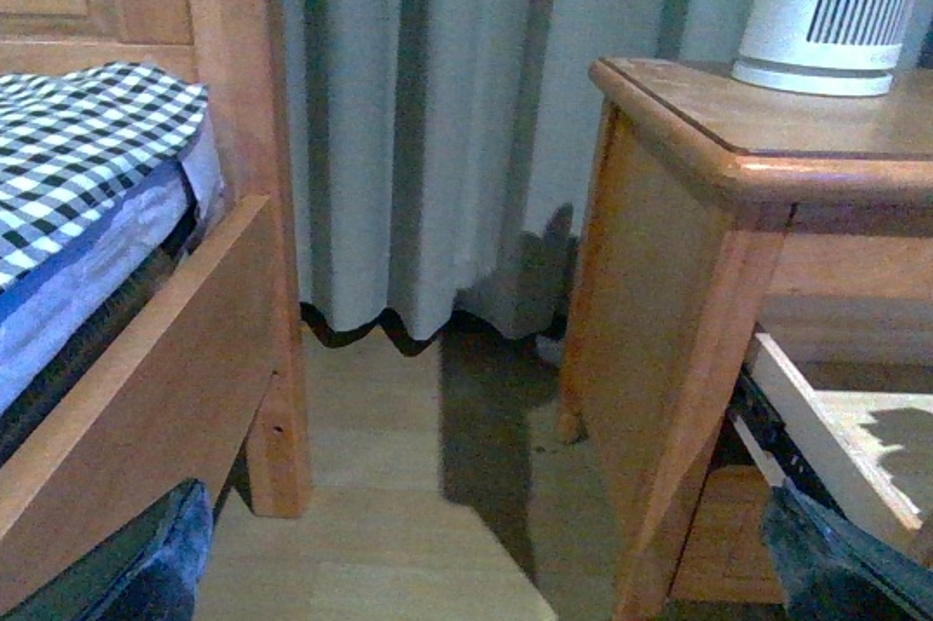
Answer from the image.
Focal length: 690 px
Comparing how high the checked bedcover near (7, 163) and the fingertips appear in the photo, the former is higher.
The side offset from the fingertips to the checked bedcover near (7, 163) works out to 0.210 m to the left.
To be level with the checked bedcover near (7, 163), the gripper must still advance 0.261 m.
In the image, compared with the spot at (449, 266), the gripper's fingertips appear lower.
